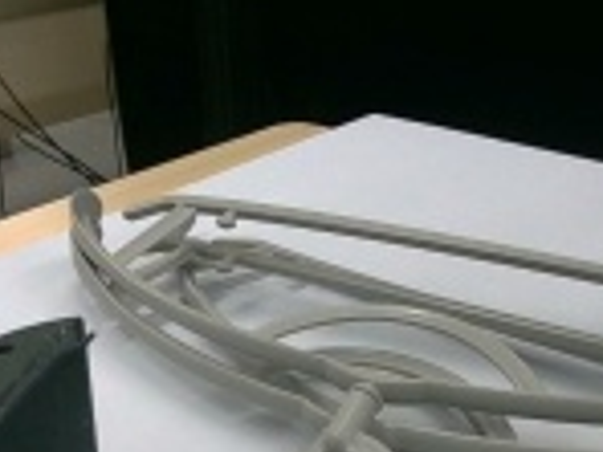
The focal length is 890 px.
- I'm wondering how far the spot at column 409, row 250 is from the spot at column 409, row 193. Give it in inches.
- About 3 inches.
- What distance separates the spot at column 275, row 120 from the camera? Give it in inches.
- About 59 inches.
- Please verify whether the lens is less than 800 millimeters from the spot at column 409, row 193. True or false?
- True.
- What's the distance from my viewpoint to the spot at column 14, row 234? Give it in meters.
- About 0.58 meters.
